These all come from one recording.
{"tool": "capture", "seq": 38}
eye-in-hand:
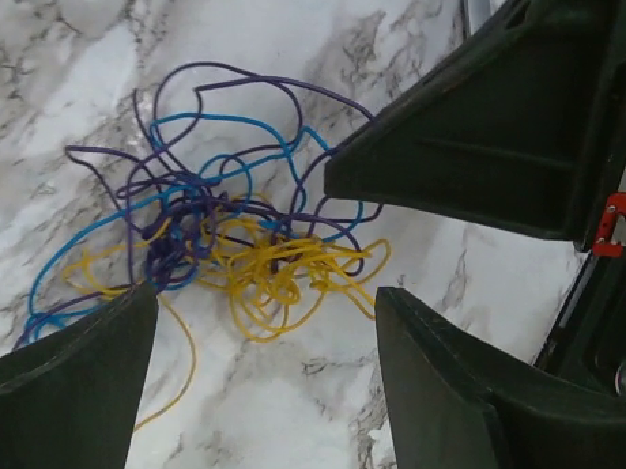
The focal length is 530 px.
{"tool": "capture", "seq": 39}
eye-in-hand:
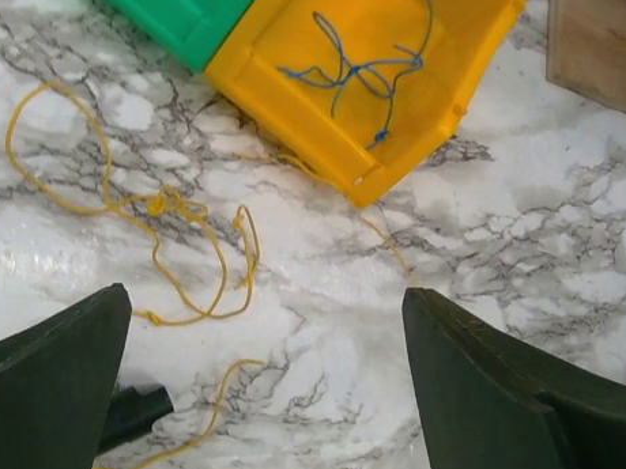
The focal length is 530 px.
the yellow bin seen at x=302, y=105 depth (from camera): 28.8 centimetres
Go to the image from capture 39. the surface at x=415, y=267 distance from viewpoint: 35.7 centimetres
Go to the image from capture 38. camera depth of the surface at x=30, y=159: 22.4 centimetres
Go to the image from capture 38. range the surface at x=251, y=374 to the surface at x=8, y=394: 18.9 centimetres
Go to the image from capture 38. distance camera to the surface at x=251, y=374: 25.6 centimetres
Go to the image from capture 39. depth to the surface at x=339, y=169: 30.3 centimetres
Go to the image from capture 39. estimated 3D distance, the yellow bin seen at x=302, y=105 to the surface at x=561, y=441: 24.3 centimetres
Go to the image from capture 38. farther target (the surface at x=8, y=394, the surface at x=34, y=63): the surface at x=34, y=63
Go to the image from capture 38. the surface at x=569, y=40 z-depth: 14.5 centimetres
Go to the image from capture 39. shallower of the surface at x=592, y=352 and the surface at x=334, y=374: the surface at x=334, y=374
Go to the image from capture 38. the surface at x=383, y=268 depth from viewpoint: 29.3 centimetres
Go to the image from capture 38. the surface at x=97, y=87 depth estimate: 23.9 centimetres
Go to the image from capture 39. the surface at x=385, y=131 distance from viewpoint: 33.8 centimetres
